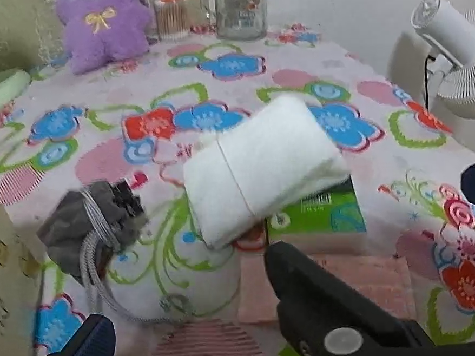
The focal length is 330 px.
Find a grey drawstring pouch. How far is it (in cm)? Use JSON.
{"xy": [90, 224], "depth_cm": 16.9}
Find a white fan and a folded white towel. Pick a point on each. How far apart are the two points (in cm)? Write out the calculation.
White fan: pixel (474, 56), depth: about 51.4 cm
Folded white towel: pixel (263, 170), depth: about 17.6 cm
Difference across the image: about 56.3 cm
Depth difference = 51.4 - 17.6 = 33.8 cm
Straight-line distance = sqrt(difference across the image^2 + depth difference^2) = sqrt(56.3^2 + 33.8^2) = 65.7 cm
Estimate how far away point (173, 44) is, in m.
0.460
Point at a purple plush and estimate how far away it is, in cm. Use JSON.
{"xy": [101, 7], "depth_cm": 36.7}
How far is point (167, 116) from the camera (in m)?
0.299
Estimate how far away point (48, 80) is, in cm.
41.6
